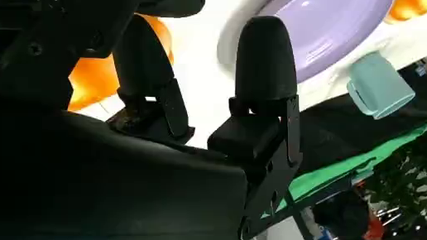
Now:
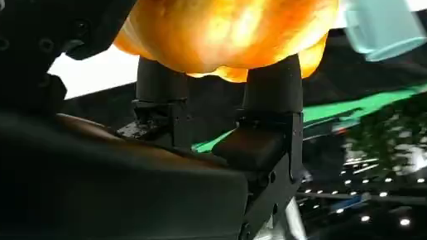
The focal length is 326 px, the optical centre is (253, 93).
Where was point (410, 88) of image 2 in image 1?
[415, 131]
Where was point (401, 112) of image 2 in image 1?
[411, 154]
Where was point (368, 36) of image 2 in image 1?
[370, 101]
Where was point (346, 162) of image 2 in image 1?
[370, 216]
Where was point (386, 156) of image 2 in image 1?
[409, 201]
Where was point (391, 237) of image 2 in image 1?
out of view
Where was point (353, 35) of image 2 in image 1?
[357, 101]
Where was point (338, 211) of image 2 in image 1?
out of view
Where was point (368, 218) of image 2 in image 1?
out of view
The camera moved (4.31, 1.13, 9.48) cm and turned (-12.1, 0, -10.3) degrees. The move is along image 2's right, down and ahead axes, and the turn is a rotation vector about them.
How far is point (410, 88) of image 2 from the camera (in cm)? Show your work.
Match in image 1: (415, 131)
Lens distortion: small
Corrected for the turn = (415, 131) rotated by (12.1, 0, 10.3) degrees = (410, 90)
Shift in y = 90 - 88 = 2 px, too small to triangulate
Depth by eye ≈ 96.7 cm
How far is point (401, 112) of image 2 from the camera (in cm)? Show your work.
Match in image 1: (411, 154)
Lens distortion: small
Corrected for the turn = (411, 154) rotated by (12.1, 0, 10.3) degrees = (400, 111)
Shift in x = 400 - 401 = -1 px, too small to triangulate
Depth by eye ≈ 308.7 cm
